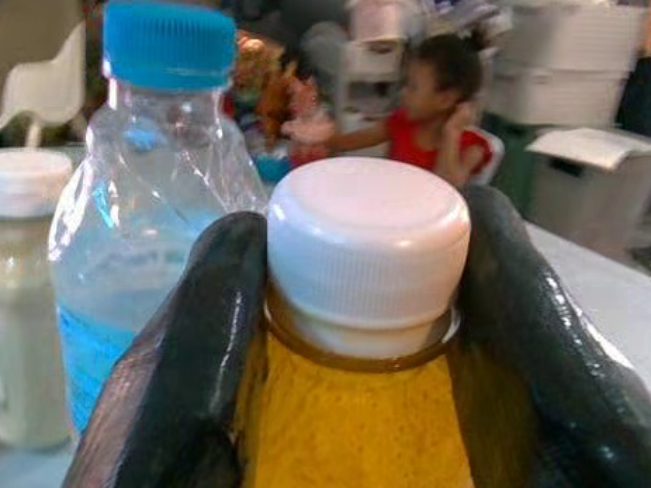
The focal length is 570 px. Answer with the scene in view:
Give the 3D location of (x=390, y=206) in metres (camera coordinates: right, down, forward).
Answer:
(0.009, -0.005, 0.078)

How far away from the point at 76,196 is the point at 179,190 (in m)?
0.03

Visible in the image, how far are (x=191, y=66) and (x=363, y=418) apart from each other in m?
0.09

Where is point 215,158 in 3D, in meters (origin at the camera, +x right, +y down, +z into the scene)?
(-0.029, -0.023, 0.150)

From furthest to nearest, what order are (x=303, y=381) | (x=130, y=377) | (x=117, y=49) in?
(x=117, y=49) → (x=303, y=381) → (x=130, y=377)

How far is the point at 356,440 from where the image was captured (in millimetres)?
88

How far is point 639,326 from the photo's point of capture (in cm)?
45.6

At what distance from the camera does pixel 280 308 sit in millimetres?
79

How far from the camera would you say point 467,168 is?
1.30 m

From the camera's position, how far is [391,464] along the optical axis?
91mm

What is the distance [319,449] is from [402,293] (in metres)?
0.03

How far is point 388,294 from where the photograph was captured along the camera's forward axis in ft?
0.24

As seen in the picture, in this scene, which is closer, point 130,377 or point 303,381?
point 130,377

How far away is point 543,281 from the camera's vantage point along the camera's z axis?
71mm

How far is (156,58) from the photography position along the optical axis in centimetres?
13.3

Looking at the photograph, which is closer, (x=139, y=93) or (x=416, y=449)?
(x=416, y=449)

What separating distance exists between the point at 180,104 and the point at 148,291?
0.05 meters

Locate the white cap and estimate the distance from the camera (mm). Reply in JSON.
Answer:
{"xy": [369, 249], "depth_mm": 71}
